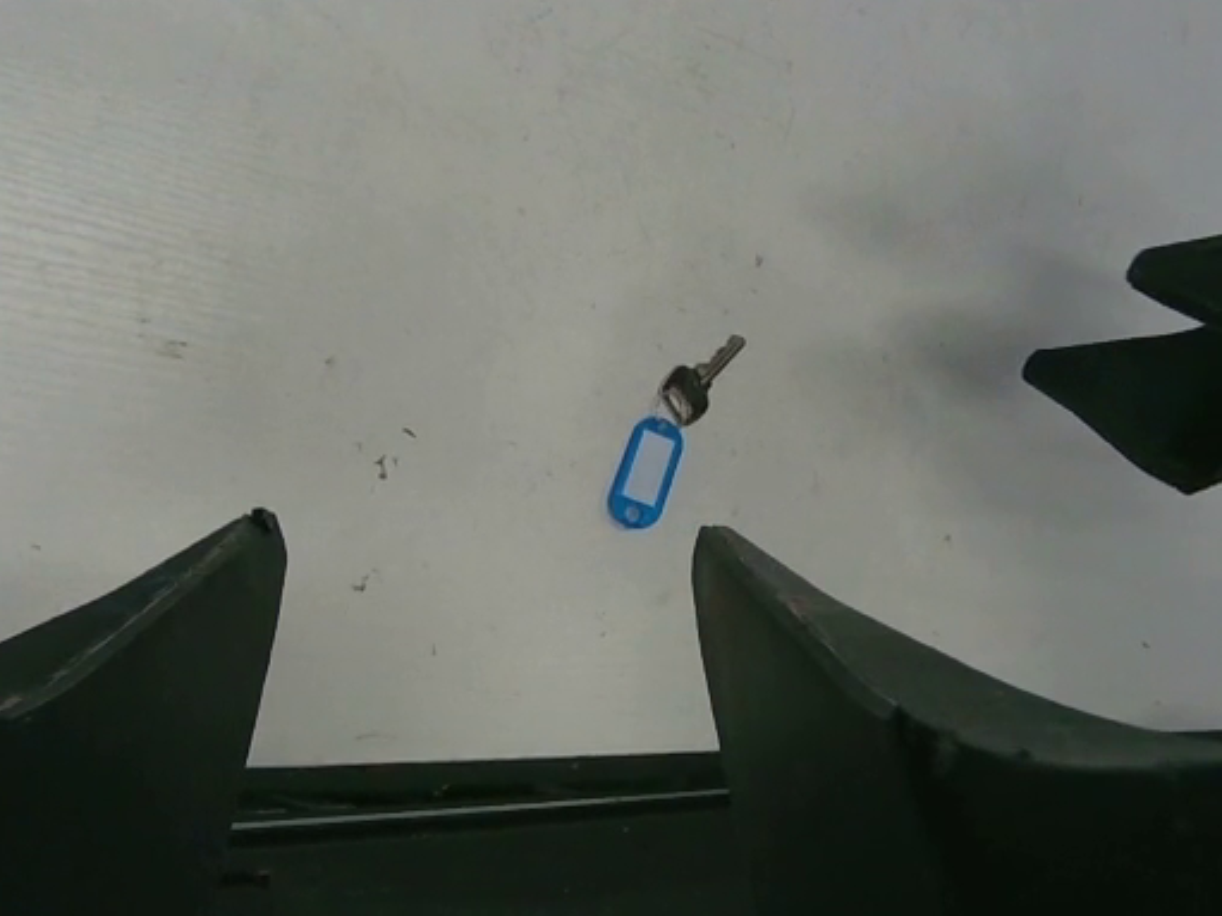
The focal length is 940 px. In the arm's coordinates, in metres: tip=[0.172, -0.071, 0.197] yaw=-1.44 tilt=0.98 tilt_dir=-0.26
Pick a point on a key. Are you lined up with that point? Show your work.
Key: pixel (687, 388)
Going straight down, the gripper lands at: (229, 479)
Error right in the picture ~ 0.191 m
Error up in the picture ~ 0.034 m
Picture right, in the arm's axes = (cos(yaw), sin(yaw)) = (cos(-1.44), sin(-1.44)) = (0.130, -0.991)
Picture up, in the arm's axes = (-sin(yaw), cos(yaw)) = (0.991, 0.130)
Move = error right * picture right + error up * picture up = 0.191 * (0.130, -0.991) + 0.034 * (0.991, 0.130) = (0.059, -0.185) m
Target = tip + move = (0.172, -0.071) + (0.059, -0.185) = (0.231, -0.256) m
Distance to move = sqrt(0.059**2 + (-0.185)**2) = 0.194 m
Lined up (within 0.02 m)? 0.194 >= 0.02, so no
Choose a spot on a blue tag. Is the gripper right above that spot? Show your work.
Blue tag: pixel (649, 465)
Going straight down, the gripper lands at: (229, 479)
Error right in the picture ~ 0.171 m
Error up in the picture ~ 0.002 m
Picture right, in the arm's axes = (cos(yaw), sin(yaw)) = (cos(-1.44), sin(-1.44)) = (0.130, -0.991)
Picture up, in the arm's axes = (-sin(yaw), cos(yaw)) = (0.991, 0.130)
Move = error right * picture right + error up * picture up = 0.171 * (0.130, -0.991) + 0.002 * (0.991, 0.130) = (0.024, -0.169) m
Target = tip + move = (0.172, -0.071) + (0.024, -0.169) = (0.196, -0.240) m
Distance to move = sqrt(0.024**2 + (-0.169)**2) = 0.171 m
Lined up (within 0.02 m)? 0.171 >= 0.02, so no
